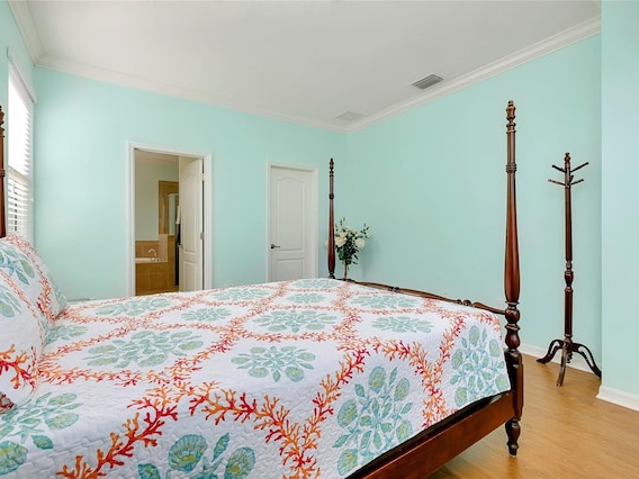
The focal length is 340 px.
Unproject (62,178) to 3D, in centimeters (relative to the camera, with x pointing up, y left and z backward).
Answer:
(57, 238, -314)

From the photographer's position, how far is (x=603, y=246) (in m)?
2.26

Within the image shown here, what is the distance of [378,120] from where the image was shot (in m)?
4.50

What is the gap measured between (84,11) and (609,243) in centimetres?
393

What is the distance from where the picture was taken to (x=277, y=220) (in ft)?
15.0

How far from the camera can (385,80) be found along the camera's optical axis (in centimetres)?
349

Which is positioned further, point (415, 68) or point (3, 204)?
point (415, 68)

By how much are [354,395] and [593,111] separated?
9.45 feet

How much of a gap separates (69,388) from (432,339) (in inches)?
46.9

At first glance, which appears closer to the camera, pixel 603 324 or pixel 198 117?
pixel 603 324

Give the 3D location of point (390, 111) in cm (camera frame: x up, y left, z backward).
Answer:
(160, -90, -427)

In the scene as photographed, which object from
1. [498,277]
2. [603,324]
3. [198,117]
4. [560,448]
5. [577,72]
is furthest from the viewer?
[198,117]

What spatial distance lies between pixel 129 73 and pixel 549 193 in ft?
13.2

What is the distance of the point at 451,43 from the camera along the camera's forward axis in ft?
9.25

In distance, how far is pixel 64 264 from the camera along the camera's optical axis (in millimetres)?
3160

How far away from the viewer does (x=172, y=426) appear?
0.81m

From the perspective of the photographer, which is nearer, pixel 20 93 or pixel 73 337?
pixel 73 337

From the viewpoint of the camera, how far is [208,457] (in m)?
0.84

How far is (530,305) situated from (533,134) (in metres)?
1.50

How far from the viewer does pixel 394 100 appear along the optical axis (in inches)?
158

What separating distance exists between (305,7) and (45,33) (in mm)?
2083

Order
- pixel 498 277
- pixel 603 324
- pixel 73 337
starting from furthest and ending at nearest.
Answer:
pixel 498 277 > pixel 603 324 > pixel 73 337

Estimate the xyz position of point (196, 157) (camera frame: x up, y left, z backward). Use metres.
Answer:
(0.96, 1.44, -3.99)
